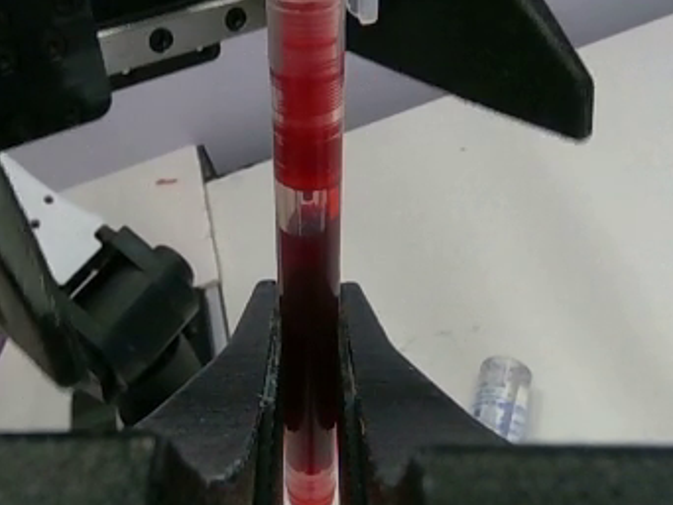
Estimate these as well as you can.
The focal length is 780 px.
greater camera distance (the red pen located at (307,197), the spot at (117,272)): The spot at (117,272).
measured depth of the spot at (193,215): 693 mm.
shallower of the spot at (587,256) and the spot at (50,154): The spot at (587,256).
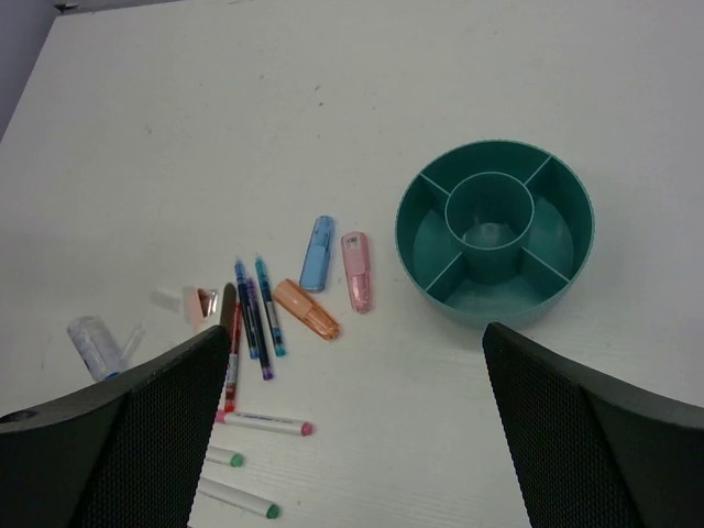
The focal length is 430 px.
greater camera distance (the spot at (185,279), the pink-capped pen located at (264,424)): The spot at (185,279).
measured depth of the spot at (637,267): 382 mm.
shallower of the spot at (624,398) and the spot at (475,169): The spot at (624,398).
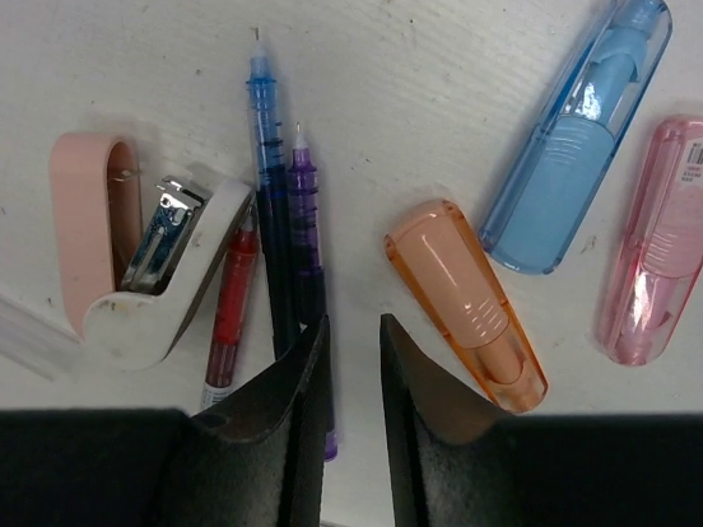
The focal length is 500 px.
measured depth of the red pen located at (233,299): 165 mm.
